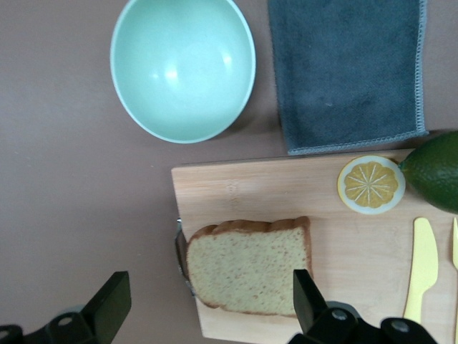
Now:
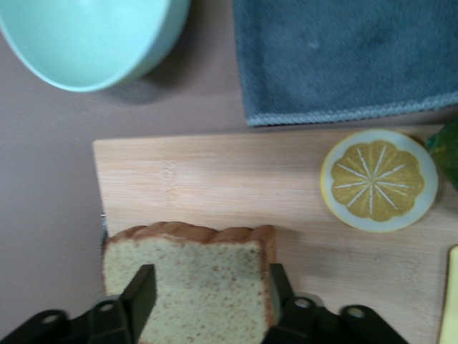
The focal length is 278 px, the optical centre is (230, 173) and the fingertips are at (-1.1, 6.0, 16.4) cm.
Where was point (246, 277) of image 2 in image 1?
[294, 250]
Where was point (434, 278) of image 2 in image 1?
[406, 237]
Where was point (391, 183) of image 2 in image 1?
[379, 185]
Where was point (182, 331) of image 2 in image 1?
[249, 292]
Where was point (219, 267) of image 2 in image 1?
[276, 246]
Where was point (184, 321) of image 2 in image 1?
[250, 285]
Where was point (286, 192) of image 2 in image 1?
[315, 194]
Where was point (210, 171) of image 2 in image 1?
[263, 185]
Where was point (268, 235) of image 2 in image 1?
[307, 222]
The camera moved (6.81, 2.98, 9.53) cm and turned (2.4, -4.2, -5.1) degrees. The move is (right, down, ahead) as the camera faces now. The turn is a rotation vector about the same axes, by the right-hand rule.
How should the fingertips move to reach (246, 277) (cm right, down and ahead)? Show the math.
In image 1: (294, 250)
Lens distortion: small
With the camera's turn undone = (294, 250) rotated by (-2.4, 4.2, 5.1) degrees = (309, 271)
Shift in x = 309 - 246 = 63 px
Pixels from centre = 309 - 230 = 79 px
Depth = (focal length × move right - pixels from centre × move ahead) / shift = (278 × 6.81 - 79 × 9.53) / 63 = (1893.18 - 752.87) / 63 = 1140.31 / 63 = 18.1 cm
Right of the camera = (x - centre x) × depth / focal length = (246 - 230) × 18.1 / 278 = 1.0 cm
Down from the camera = (y - centre y) × depth / focal length = (277 - 173) × 18.1 / 278 = 6.8 cm
Offset = (right, down, depth) - fingertips = (1.0, 6.8, 18.1) - (-1.1, 6.0, 16.4) = (2.1, 0.8, 1.7) cm
Between the fingers? no
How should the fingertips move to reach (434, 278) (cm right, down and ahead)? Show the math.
In image 1: (406, 237)
Lens distortion: small
With the camera's turn undone = (406, 237) rotated by (-2.4, 4.2, 5.1) degrees = (431, 270)
Shift in y = 270 - 278 = -8 px, too small to triangulate
Depth by eye ≈ 15.6 cm
Right of the camera ≈ 11.6 cm
Down from the camera ≈ 6.0 cm
Offset = (right, down, depth) - fingertips = (11.6, 6.0, 15.6) - (-1.1, 6.0, 16.4) = (12.7, 0.0, -0.8) cm
Between the fingers? no
